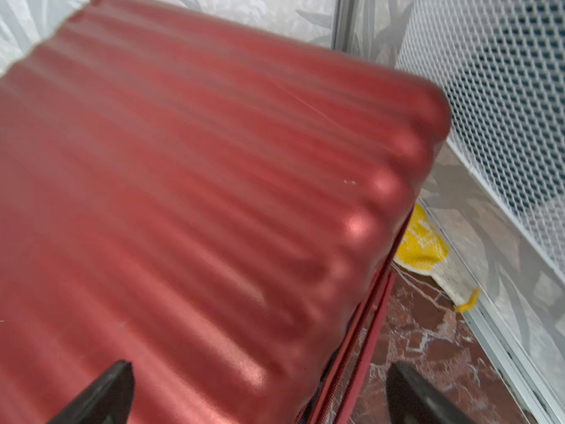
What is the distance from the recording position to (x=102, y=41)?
10.28 inches

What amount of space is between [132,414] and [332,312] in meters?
0.111

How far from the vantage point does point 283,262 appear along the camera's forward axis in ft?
0.509

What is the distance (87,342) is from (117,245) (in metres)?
0.053

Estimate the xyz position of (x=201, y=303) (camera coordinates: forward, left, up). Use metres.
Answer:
(0.147, 0.045, -0.047)

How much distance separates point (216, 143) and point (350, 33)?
0.456 m

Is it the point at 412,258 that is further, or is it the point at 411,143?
the point at 412,258

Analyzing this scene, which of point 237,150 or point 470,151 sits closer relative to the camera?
point 237,150

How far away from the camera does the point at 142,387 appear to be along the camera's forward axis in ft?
0.431

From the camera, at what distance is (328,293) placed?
15.1cm

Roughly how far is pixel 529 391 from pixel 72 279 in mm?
479

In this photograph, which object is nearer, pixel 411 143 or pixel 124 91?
pixel 411 143

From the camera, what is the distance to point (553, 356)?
0.353 m

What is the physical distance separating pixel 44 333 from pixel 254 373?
122 millimetres

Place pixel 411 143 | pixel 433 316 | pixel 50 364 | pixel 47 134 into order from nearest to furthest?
pixel 50 364 < pixel 411 143 < pixel 47 134 < pixel 433 316

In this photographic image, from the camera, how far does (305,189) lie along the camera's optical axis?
173mm

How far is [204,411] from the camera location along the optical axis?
12.6 cm

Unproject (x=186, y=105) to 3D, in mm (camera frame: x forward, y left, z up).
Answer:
(209, 75, 77)

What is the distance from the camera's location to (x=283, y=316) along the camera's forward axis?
144 millimetres

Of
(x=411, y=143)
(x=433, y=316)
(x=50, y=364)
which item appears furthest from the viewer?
(x=433, y=316)

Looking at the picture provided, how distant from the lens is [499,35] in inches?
7.69

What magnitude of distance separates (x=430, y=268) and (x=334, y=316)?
28.5cm

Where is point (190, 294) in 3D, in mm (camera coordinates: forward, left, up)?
(150, 52, -43)
